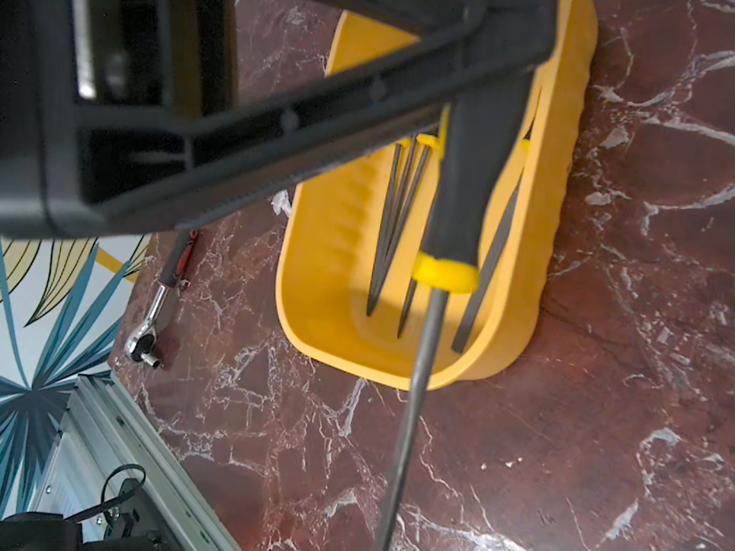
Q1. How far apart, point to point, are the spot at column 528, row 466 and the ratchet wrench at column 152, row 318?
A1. It's about 0.424 m.

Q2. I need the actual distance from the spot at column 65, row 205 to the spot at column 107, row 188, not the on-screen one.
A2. Just about 0.006 m.

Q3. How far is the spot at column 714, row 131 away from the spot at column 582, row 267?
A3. 0.083 m or so.

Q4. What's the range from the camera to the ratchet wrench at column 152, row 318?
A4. That's 0.548 m.

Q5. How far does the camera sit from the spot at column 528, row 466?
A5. About 0.269 m from the camera.

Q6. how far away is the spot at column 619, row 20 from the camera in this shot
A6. I'd estimate 0.292 m.

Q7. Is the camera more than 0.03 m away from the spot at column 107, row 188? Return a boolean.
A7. True

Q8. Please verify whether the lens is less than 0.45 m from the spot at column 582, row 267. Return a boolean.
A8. True

